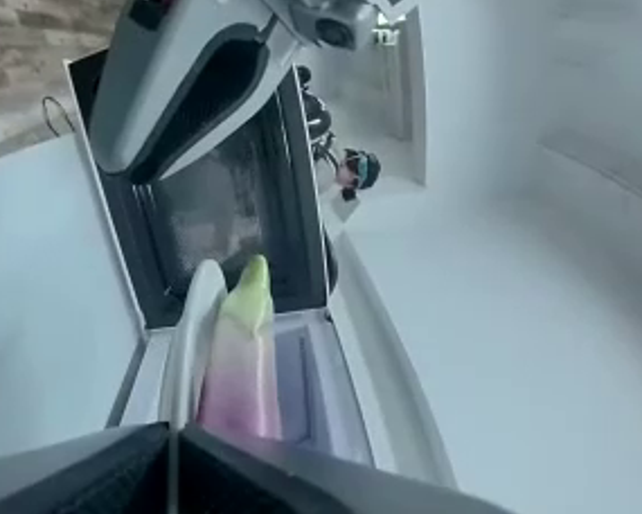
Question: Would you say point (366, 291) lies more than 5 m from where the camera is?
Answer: no

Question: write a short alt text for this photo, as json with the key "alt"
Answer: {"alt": "wrist camera view of a robot workspace with an open box-like appliance and a pink and green vegetable-shaped object"}

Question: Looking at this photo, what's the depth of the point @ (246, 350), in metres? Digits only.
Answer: 0.154

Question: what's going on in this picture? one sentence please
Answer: a gripper's view of a pale plate-like item and a pink, white and green vegetable-shaped thing in front of an open box-like appliance with a dark panel, with part of a robot arm at the top.

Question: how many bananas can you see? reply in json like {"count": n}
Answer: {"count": 0}

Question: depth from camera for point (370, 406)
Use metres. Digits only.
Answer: 1.570

